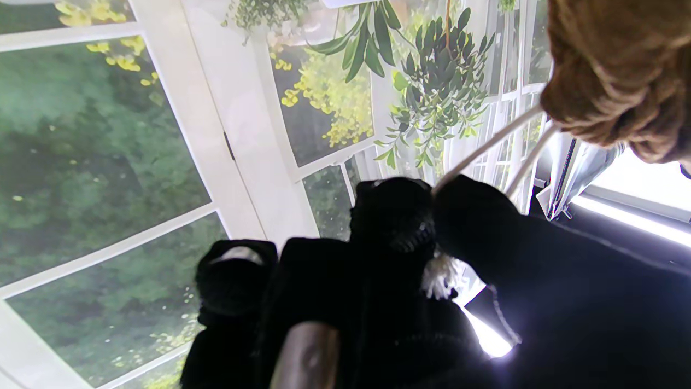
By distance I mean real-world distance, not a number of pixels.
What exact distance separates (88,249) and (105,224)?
0.107ft

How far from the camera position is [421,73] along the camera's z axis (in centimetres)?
57.5

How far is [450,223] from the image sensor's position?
86 millimetres

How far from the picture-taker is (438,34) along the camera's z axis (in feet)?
1.85

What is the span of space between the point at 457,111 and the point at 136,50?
620mm

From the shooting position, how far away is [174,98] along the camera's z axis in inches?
13.32

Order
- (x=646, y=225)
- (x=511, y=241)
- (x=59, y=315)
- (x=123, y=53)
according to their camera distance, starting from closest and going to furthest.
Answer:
(x=511, y=241) < (x=123, y=53) < (x=59, y=315) < (x=646, y=225)

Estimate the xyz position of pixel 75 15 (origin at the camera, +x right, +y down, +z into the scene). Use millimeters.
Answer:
(-247, -164, 272)

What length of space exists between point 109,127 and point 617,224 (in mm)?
2849

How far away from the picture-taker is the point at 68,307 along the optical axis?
0.34 metres

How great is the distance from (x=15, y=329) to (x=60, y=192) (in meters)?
0.15

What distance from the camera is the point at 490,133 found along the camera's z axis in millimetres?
820

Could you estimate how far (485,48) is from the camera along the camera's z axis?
0.67m

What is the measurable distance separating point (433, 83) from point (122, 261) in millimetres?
595

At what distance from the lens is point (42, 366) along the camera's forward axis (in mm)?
337

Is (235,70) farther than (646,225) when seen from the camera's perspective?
No

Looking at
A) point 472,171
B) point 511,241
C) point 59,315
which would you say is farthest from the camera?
point 472,171

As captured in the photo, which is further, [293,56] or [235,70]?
[293,56]

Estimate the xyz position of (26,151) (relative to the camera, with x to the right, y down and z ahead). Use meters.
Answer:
(-0.299, -0.040, 0.280)

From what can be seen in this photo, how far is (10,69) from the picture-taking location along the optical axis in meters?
0.26

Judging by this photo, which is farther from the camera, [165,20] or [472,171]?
[472,171]

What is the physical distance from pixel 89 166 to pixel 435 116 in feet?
1.95

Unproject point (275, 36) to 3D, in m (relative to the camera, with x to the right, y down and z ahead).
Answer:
(-0.090, -0.202, 0.381)
